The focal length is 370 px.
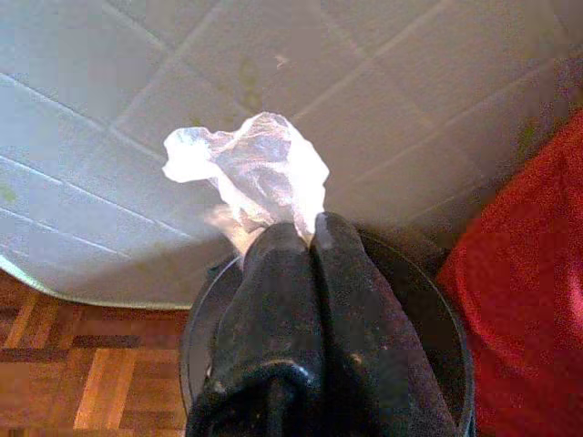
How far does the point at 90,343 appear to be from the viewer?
2.040 ft

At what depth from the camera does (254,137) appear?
0.102 m

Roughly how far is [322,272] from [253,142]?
4.9 cm

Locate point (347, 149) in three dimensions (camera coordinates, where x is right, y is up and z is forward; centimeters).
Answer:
(5.0, 5.5, 30.9)

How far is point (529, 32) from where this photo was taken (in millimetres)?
225

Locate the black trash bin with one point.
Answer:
[205, 320]

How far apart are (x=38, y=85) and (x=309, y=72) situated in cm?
19.1

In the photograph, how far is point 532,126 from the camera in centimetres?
28.6

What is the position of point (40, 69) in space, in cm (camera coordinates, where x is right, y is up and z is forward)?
(-16.8, 9.9, 24.4)

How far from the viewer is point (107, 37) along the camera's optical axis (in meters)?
0.224

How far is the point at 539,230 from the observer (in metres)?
0.261

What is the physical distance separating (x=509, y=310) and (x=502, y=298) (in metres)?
0.013

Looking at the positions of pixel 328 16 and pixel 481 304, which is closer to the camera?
pixel 328 16

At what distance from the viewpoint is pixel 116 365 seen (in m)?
0.600

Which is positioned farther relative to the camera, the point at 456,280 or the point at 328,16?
the point at 456,280

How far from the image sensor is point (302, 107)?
27.1 cm

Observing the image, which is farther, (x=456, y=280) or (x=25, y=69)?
(x=456, y=280)

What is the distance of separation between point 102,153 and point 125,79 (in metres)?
0.089
